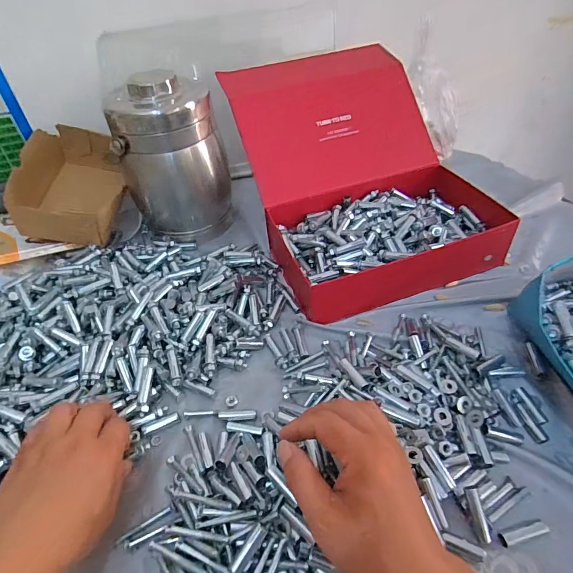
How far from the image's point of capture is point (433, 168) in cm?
61.4

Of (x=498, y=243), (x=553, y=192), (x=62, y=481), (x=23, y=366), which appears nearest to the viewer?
(x=62, y=481)

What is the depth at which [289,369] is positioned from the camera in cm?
44.7

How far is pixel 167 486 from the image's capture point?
0.363 metres

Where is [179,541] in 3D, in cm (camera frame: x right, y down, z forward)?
(-8.9, 21.3, 31.9)

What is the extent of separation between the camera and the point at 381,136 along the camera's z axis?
23.82 inches

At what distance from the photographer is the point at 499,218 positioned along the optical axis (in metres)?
0.530

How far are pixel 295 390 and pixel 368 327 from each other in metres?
0.121

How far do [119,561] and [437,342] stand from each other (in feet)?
1.256

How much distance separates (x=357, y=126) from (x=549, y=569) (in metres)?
0.569

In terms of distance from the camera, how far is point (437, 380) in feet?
1.331

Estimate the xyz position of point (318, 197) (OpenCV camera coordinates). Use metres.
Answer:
(0.049, -0.136, 0.583)

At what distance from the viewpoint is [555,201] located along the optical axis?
0.639 meters

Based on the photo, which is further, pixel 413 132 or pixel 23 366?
pixel 413 132

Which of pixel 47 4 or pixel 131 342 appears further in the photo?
pixel 47 4

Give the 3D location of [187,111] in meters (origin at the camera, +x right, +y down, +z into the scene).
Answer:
(-0.136, -0.240, 0.525)

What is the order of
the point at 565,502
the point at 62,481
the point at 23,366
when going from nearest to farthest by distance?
the point at 62,481 → the point at 565,502 → the point at 23,366

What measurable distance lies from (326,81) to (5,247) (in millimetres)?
570

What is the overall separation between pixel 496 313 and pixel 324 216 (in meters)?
0.267

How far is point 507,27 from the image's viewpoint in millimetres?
1171

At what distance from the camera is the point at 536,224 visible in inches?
24.08

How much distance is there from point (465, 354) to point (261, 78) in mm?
512
